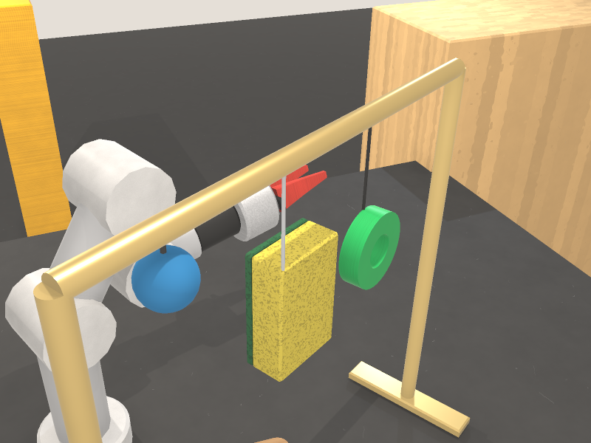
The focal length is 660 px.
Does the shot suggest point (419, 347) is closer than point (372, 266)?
No

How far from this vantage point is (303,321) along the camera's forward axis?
1.758 ft

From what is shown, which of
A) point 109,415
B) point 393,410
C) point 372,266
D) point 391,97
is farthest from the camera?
point 393,410

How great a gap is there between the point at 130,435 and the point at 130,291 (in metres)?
0.185

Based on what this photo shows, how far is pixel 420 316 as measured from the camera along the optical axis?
2.507 ft

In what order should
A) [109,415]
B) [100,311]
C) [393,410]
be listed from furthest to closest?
[393,410] → [109,415] → [100,311]

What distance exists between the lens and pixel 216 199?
385 millimetres

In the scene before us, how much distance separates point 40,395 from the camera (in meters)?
0.846

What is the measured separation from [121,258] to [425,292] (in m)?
0.477

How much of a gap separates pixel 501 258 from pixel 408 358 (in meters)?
0.409

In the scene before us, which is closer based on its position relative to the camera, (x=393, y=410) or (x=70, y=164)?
(x=70, y=164)

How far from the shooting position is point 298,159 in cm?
43.8

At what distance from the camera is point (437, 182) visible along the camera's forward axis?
673mm

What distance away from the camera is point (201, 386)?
2.838 feet

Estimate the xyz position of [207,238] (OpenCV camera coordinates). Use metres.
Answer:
(-0.105, 0.021, 0.778)

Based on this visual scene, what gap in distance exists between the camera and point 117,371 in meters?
0.886

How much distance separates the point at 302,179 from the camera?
83.7 centimetres

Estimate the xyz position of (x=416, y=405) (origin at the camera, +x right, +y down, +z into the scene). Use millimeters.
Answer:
(152, 231, 825)

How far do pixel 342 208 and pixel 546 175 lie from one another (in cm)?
59.6

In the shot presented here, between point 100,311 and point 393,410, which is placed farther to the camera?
point 393,410

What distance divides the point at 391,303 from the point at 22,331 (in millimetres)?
560

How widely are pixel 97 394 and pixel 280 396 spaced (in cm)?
24.2

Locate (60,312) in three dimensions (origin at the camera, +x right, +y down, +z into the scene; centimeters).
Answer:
(-11.3, 4.4, 31.6)
